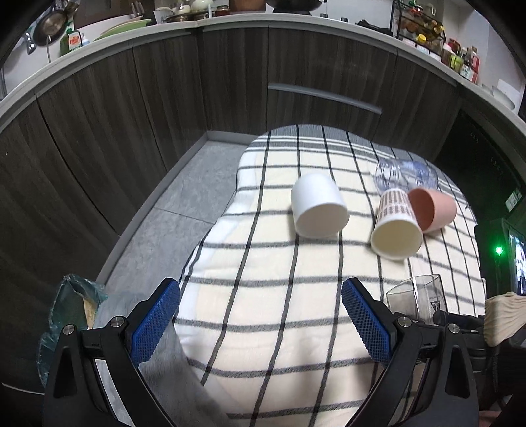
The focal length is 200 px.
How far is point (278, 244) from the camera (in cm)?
25.7
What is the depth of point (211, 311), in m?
0.203
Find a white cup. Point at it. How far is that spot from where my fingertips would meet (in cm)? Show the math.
Where the fingertips would meet: pixel (260, 275), depth ≈ 13.1 cm
White cup: pixel (320, 214), depth ≈ 22.1 cm
Ahead = object depth - fingertip depth = 22.1 - 13.1 = 9.0 cm
Right of the fingertips ≈ 6.8 cm
Down from the fingertips ≈ -4.5 cm
Straight-line distance = √(ahead² + right² + down²) = √(9.0² + 6.8² + (-4.5)²) = 12.1 cm
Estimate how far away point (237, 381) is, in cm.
15.7
